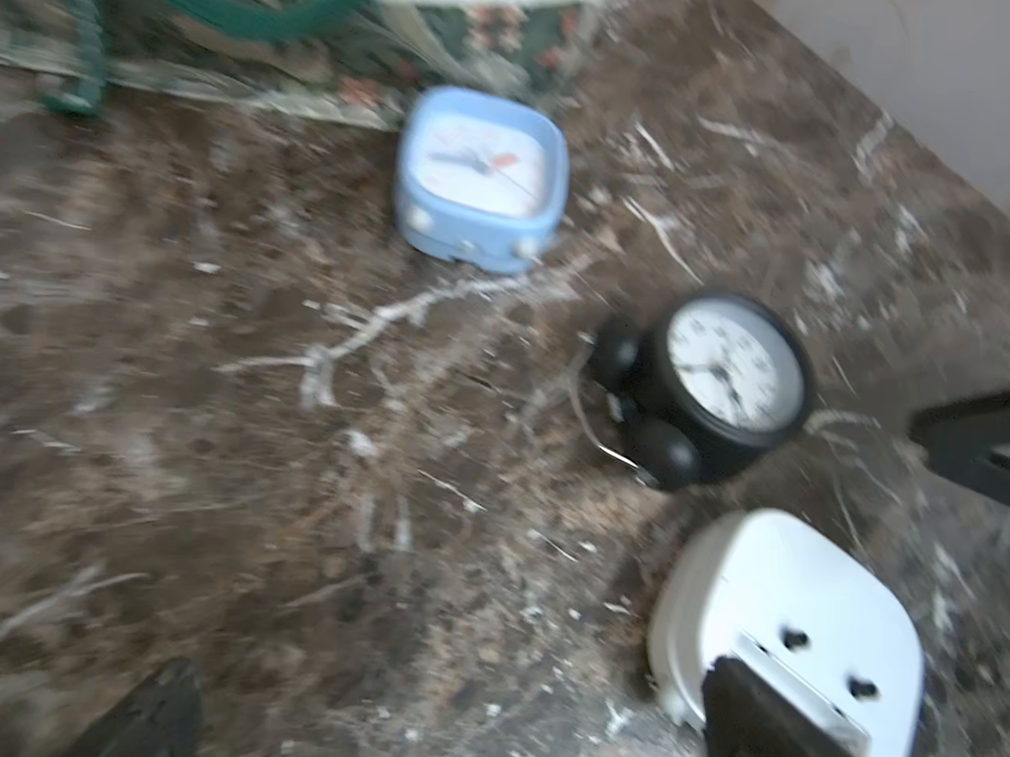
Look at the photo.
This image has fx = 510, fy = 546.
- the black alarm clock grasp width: 95 millimeters.
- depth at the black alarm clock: 243 millimeters.
